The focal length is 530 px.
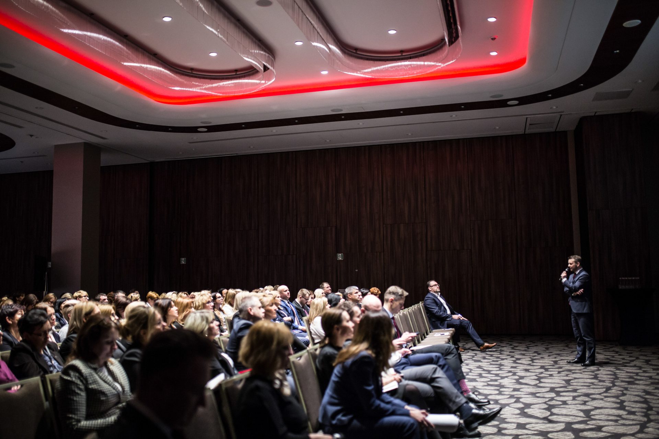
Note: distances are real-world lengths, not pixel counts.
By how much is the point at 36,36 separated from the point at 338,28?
4345 mm

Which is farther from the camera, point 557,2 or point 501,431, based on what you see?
point 557,2

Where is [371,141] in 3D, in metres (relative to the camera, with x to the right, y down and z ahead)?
(1.05, -1.94, 13.19)

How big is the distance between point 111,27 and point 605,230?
980 centimetres

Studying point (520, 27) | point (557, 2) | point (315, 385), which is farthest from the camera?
point (520, 27)

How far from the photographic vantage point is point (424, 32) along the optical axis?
8.12 meters

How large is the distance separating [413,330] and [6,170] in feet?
46.8

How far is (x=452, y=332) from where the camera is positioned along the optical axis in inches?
308

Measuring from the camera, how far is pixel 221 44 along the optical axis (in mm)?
8312

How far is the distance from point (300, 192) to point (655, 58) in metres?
8.31

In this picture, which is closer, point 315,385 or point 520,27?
point 315,385

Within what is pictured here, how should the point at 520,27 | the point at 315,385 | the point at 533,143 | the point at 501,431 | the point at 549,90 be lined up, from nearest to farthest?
the point at 315,385 < the point at 501,431 < the point at 520,27 < the point at 549,90 < the point at 533,143

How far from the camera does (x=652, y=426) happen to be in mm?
4738

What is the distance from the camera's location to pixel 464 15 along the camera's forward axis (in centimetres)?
742

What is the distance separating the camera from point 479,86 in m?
9.50

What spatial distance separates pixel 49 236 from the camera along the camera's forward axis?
1555 cm

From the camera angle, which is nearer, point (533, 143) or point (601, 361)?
point (601, 361)

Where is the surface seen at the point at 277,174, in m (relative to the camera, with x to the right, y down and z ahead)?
(-1.38, -1.19, 14.05)

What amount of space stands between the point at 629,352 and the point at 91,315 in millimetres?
9141

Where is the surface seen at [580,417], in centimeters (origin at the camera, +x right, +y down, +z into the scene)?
(240, 189, 507)

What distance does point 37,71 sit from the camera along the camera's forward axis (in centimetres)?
821

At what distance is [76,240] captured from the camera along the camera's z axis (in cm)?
1192

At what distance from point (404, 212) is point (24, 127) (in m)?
8.64
